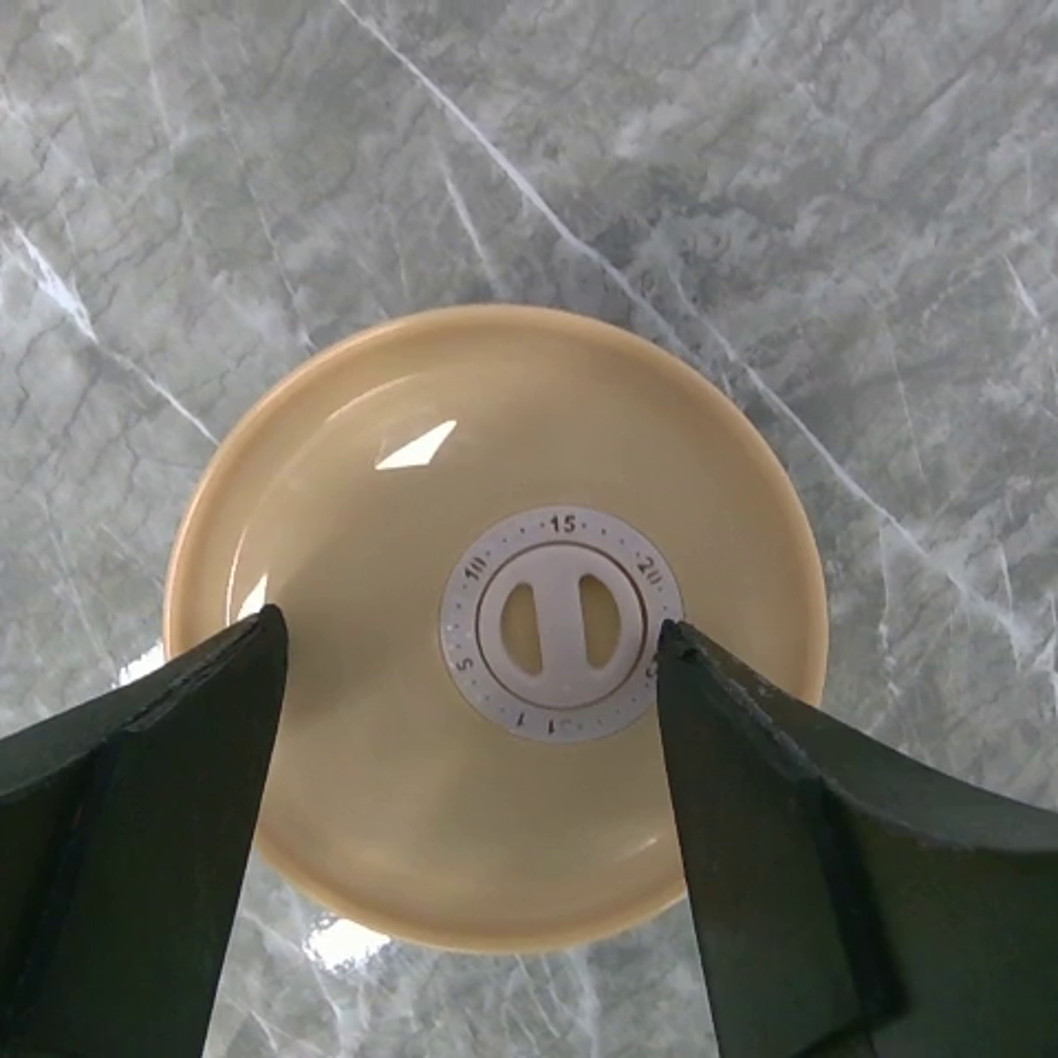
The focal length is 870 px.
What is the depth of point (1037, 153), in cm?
21.5
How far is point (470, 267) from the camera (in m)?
0.214
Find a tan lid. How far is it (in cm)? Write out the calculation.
Location: (479, 497)
Edge pixels: (299, 888), (669, 358)
Apparent span = √((669 − 299)² + (888 − 358)²) = 646 px
True span ≈ 11.3 cm
Distance from the camera = focal length × true span / apparent span = 870 × 11.3 / 646 = 15.2 cm
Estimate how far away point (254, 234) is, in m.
0.211
